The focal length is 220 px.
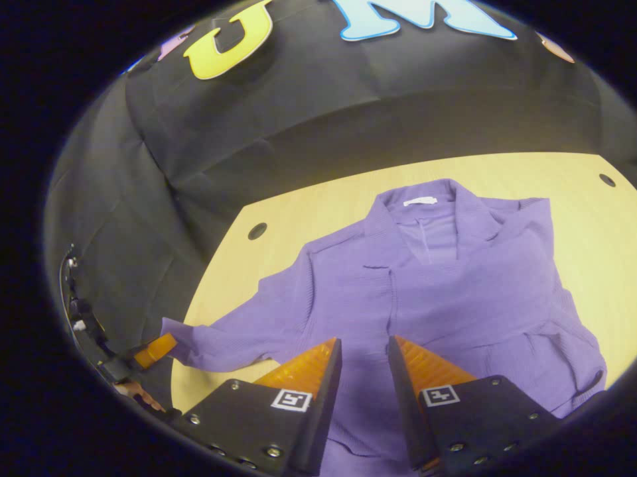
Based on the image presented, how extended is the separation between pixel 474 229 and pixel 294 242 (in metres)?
0.31

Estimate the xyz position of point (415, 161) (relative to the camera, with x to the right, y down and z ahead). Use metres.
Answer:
(0.208, -0.199, 0.410)

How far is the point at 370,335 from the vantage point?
19.6 centimetres

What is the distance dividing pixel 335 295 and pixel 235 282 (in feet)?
0.78

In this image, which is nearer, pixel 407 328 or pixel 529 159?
pixel 407 328

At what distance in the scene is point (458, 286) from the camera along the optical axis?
18.3 centimetres

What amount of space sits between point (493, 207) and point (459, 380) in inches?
11.31

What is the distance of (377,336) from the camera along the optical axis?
0.625 ft

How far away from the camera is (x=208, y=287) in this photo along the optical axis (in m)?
0.44

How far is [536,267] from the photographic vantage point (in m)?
0.12

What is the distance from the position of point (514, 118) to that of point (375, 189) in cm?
37.8

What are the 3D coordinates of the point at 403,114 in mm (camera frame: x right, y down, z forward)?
(152, -280, 329)

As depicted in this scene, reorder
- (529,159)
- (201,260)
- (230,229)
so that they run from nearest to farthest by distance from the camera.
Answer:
1. (529,159)
2. (230,229)
3. (201,260)

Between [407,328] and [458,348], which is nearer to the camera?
[458,348]

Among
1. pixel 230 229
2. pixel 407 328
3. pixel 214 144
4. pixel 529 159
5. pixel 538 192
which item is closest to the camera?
pixel 407 328

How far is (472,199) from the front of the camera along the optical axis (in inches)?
9.54

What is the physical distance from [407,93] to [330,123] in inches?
6.74

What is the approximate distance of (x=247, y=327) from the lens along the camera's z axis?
0.942 ft

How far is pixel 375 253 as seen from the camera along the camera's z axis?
280 millimetres

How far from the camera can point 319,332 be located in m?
0.23

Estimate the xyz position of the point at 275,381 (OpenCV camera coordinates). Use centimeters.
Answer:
(-2.5, 7.8, 8.0)

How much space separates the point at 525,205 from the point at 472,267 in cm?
15.4

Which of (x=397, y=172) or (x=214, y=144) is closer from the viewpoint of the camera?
(x=397, y=172)
